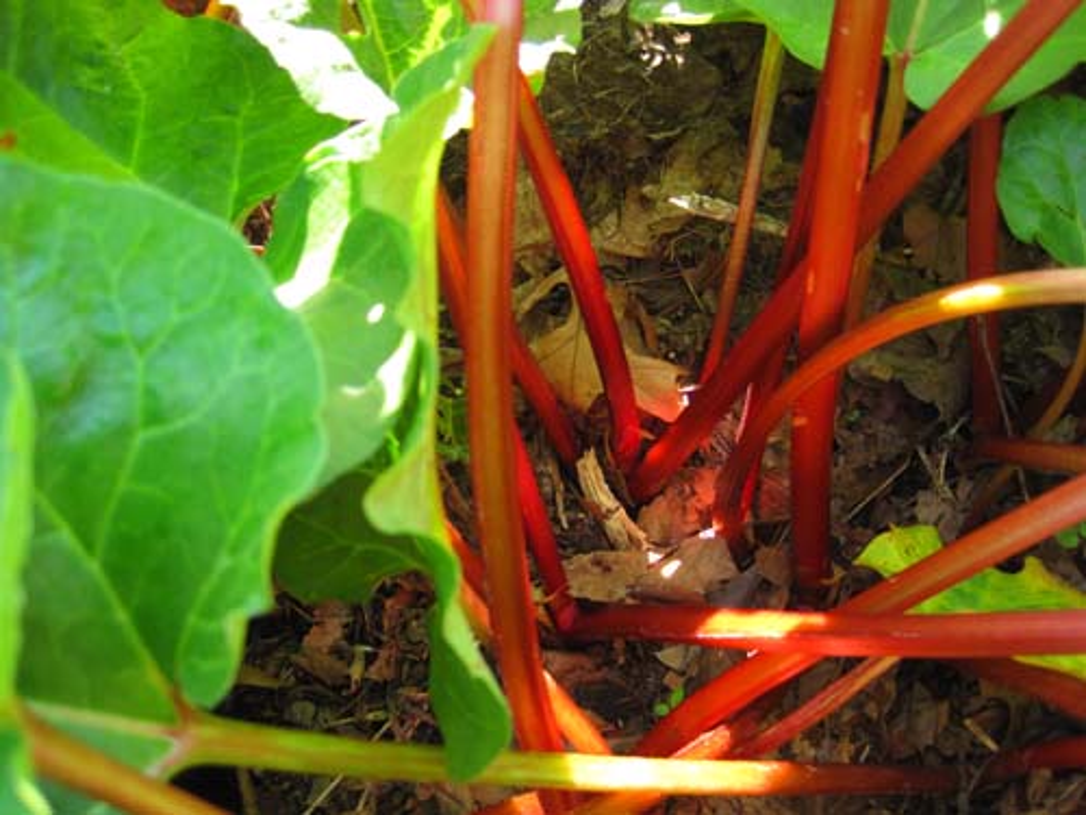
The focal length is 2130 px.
(1) What's the range from the camera to the green rhubarb leaf at pixel (385,381)?
Solution: 663 millimeters
(2) What distance is the green stalk at pixel (533,768) from the camera at?
Solution: 743 millimeters
(3) What's the z-distance of the red rhubarb stalk at pixel (581,274) from the camera?
Solution: 896 millimeters
(4) How far from the camera would you say the spot at (546,331) is?
Solution: 981 millimeters
(5) How far is the spot at (824,305) from where the picture was taken?
Solution: 805 millimeters
(6) How long would a straight line from the green rhubarb leaf at pixel (385,381) to the red rhubarb stalk at pixel (581,274) be?
Solution: 246 millimeters
(7) What distance separates the spot at (628,587) from the camera?
Solution: 912 millimeters
